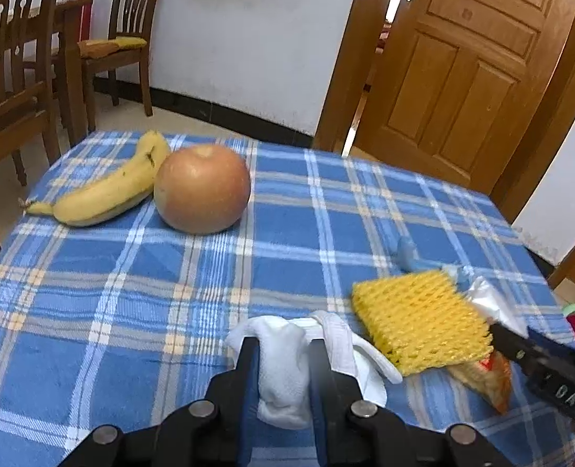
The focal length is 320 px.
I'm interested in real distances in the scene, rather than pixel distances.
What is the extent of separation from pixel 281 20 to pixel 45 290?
4.617ft

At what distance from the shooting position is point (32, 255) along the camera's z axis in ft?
0.621

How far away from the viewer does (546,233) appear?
1122 mm

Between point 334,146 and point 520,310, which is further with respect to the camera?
point 334,146

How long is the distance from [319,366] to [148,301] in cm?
13.5

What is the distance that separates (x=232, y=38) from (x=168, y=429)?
5.288ft

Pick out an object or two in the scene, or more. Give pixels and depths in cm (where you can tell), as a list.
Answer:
- yellow foam fruit net (420,322)
- crumpled white tissue (281,380): 10.6 cm
- banana (110,188): 21.9 cm
- orange snack wrapper (488,380): 17.3 cm
- apple (203,188): 20.7 cm
- blue plaid tablecloth (94,317): 16.9 cm

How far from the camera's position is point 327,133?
1.412 metres

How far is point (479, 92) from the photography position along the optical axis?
3.953 feet

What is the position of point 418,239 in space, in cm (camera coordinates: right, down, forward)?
(12.8, 0.4, 30.0)

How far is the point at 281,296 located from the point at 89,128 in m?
1.588

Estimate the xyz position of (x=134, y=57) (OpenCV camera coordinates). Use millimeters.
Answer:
(-761, -904, 1320)

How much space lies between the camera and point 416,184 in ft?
1.262

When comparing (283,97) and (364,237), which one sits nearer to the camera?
(364,237)

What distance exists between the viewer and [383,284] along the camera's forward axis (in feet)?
0.690

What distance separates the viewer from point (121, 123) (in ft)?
5.038

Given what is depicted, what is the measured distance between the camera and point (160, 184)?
0.680 feet
